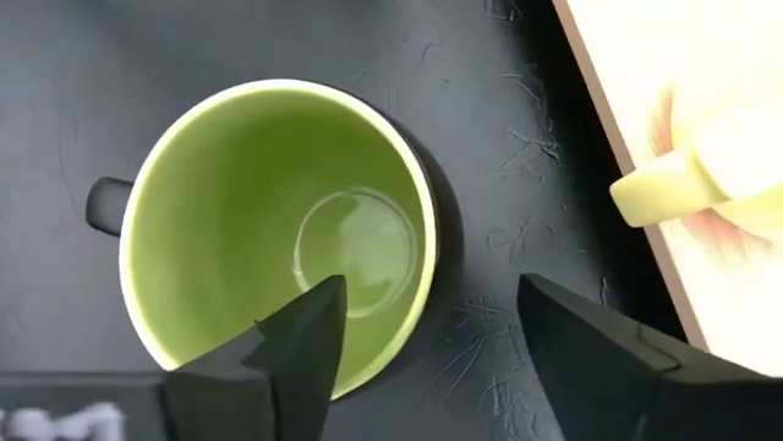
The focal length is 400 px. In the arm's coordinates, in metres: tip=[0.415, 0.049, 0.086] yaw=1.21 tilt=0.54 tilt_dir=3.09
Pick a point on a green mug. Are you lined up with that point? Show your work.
Green mug: at (275, 221)
Spot straight below the gripper: (447, 287)
Error right in the picture ≈ -0.067 m
Error up in the picture ≈ 0.026 m
Picture right, in the arm's axes = (cos(yaw), sin(yaw)) = (cos(1.21), sin(1.21)) = (0.353, 0.936)
Picture up, in the arm's axes = (-sin(yaw), cos(yaw)) = (-0.936, 0.353)
Move = error right × picture right + error up × picture up = -0.067 × (0.353, 0.936) + 0.026 × (-0.936, 0.353) = (-0.048, -0.054) m
New position = tip + move = (0.415, 0.049) + (-0.048, -0.054) = (0.367, -0.005) m
Length of the move = √((-0.048)² + (-0.054)²) = 0.072 m
Lined up (within 0.02 m)? 0.072 ≥ 0.02, so no
